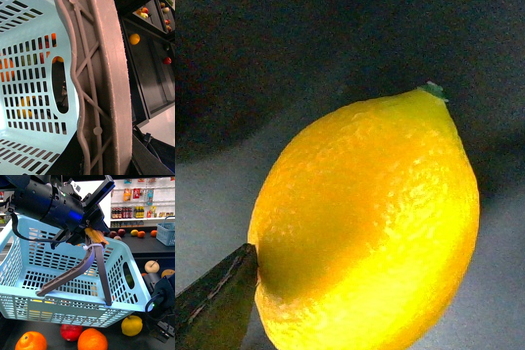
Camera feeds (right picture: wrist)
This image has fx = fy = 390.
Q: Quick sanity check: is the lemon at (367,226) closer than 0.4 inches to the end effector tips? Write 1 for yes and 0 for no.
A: 0
